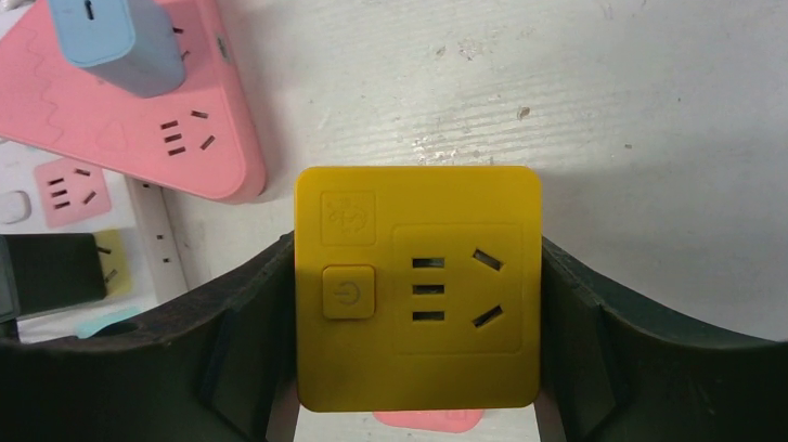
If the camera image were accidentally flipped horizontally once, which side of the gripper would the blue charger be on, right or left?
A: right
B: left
A
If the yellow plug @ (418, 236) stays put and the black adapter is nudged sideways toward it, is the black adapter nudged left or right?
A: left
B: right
B
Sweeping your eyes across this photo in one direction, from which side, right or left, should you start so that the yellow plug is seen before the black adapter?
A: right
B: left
A
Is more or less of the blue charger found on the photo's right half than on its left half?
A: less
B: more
A
